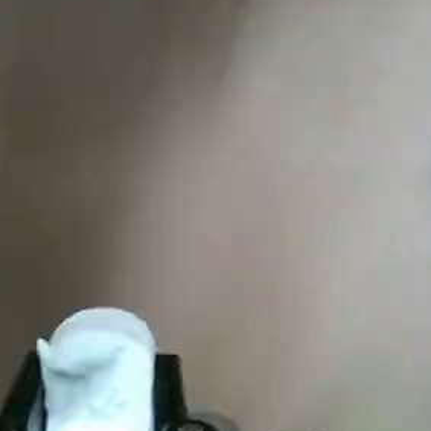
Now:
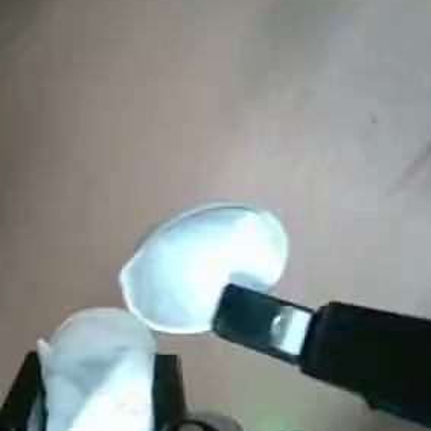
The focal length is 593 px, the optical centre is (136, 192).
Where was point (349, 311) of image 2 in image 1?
moved
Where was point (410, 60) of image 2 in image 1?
out of view
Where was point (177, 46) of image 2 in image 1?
[237, 135]
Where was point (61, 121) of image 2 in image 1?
[140, 224]
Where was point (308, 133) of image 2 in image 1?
[379, 186]
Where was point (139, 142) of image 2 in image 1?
[216, 229]
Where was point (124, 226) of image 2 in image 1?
[215, 308]
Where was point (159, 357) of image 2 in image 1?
on the gripper
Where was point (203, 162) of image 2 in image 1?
[281, 234]
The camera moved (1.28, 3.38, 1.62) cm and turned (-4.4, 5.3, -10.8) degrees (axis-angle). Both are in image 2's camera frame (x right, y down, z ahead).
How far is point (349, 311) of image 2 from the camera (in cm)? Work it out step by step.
Same point in image 1: it moved, so can't triangulate
Depth by eye ≈ 21.0 cm
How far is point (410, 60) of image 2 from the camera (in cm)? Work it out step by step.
Same point in image 1: out of view, so can't triangulate
Depth by eye ≈ 40.3 cm
